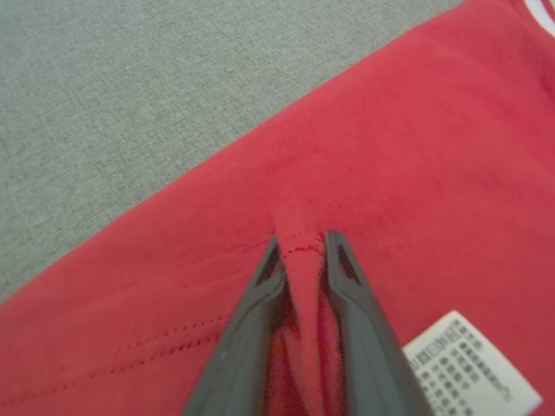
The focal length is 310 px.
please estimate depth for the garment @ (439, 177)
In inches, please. About 4.7 in
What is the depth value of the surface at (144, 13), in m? About 0.168 m
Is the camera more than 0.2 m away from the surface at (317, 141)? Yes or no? No
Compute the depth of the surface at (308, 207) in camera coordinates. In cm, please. About 11.6 cm
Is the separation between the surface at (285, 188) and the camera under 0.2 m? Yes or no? Yes
